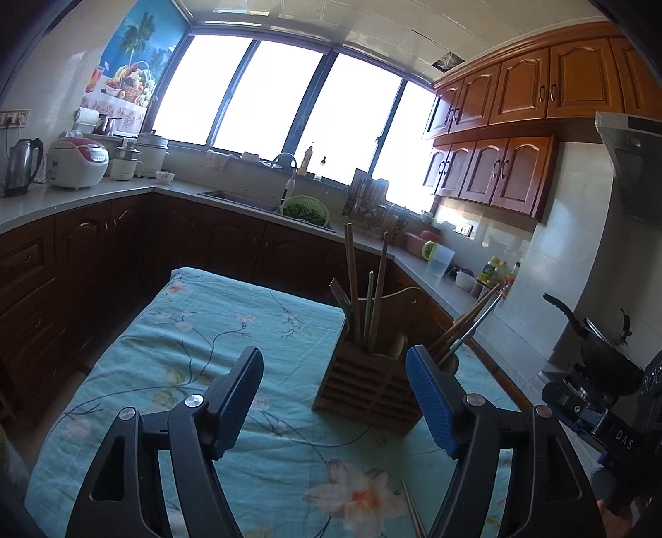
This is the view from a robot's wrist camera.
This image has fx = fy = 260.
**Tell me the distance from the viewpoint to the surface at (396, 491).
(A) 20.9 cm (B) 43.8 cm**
A

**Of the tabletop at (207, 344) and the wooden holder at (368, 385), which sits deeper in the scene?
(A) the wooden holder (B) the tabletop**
B

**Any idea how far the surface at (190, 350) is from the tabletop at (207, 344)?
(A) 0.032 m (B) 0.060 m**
A

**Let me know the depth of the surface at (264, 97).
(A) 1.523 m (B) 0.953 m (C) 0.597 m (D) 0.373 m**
A

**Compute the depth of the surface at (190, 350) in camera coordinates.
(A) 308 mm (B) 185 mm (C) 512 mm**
A

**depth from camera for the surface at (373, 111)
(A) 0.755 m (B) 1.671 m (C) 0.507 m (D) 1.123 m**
B

